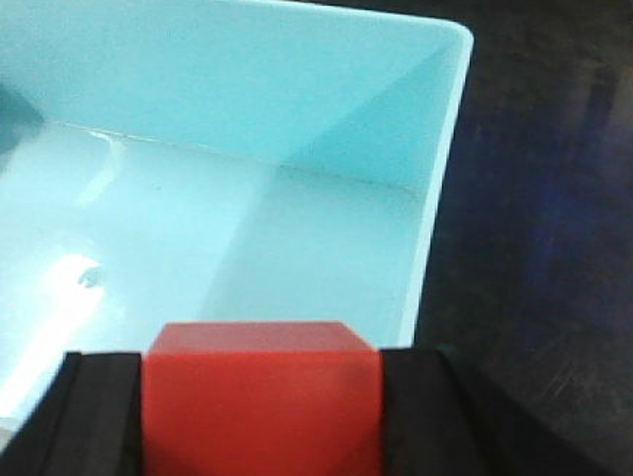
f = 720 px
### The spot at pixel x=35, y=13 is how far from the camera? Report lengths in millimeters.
Roughly 386 millimeters from the viewpoint.

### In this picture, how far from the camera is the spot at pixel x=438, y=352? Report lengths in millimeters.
109 millimeters or so.

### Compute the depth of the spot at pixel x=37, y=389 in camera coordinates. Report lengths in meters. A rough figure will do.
Looks like 0.32 meters.

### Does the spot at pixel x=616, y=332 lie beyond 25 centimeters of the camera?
yes

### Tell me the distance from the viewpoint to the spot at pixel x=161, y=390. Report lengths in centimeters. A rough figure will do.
That's 10 centimeters.

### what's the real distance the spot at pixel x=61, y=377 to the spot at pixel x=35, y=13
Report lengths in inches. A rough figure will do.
Approximately 13 inches.

